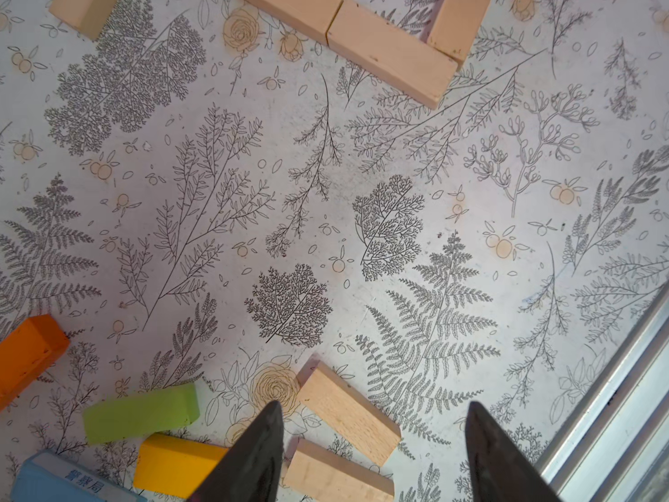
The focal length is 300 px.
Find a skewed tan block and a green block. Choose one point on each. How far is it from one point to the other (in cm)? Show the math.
Skewed tan block: pixel (326, 393), depth ~ 20.8 cm
Green block: pixel (152, 412), depth ~ 21.3 cm
Offset across the image ~ 12.5 cm
Depth offset = 21.3 - 20.8 = 0.5 cm
Straight-line distance = sqrt(offset across the image**2 + depth offset**2) = sqrt(12.5**2 + 0.5**2) = 12.5 cm
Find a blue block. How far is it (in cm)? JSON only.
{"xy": [52, 480], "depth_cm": 21.1}
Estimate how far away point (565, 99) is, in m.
0.219
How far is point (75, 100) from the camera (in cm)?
22.3
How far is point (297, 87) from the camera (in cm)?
22.2
